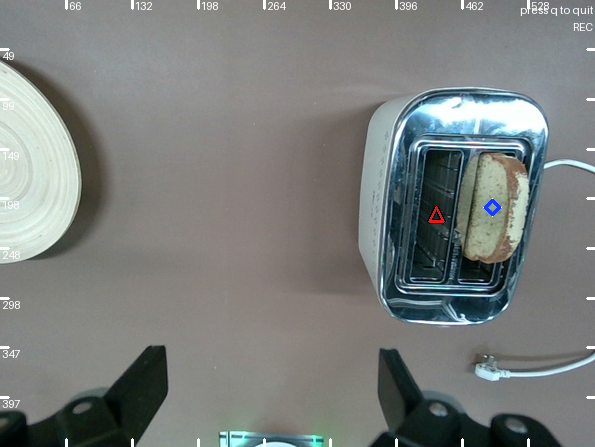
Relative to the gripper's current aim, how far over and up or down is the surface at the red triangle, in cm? 17.0 cm right, then 4.3 cm up
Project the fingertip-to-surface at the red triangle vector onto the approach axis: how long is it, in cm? 25.2 cm
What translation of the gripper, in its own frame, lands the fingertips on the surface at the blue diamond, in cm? 19.0 cm right, then 5.6 cm up, then 17.3 cm forward
